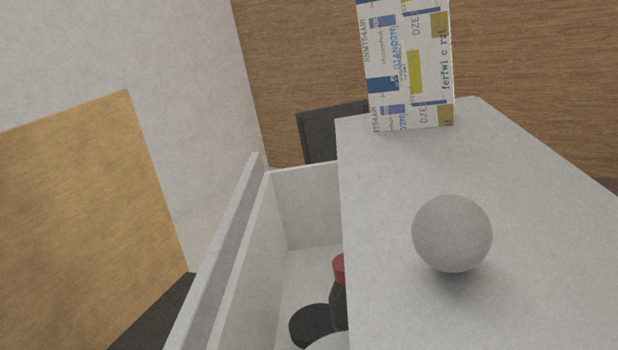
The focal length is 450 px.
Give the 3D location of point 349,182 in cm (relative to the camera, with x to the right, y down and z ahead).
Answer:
(3.5, 0.7, 38.4)

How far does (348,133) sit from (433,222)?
29.1 cm

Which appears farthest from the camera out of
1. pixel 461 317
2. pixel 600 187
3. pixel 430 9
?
pixel 430 9

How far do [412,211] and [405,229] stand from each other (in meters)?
0.024

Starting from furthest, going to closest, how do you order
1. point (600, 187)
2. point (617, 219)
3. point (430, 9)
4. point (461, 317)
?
point (430, 9)
point (600, 187)
point (617, 219)
point (461, 317)

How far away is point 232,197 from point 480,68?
2503 millimetres

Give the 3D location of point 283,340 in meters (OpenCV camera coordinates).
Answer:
(-0.026, 0.170, 0.457)

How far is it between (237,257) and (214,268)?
59 millimetres

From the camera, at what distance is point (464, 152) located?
0.398 metres

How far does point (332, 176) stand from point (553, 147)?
2383 millimetres

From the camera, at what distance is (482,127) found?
0.448m

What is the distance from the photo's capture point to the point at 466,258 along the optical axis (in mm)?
227

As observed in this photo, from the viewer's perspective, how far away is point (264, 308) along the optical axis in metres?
0.435

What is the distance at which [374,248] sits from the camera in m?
0.284

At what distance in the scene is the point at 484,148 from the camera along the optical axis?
0.399 metres

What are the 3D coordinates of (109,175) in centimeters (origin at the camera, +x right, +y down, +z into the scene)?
(-46.9, 0.1, 105.1)

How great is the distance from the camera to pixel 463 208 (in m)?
0.230

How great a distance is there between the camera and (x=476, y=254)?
22.7 centimetres

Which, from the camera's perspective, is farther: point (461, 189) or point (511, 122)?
point (511, 122)

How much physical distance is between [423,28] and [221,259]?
0.951 feet

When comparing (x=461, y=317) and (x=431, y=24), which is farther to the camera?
(x=431, y=24)

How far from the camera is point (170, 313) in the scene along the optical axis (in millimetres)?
1120
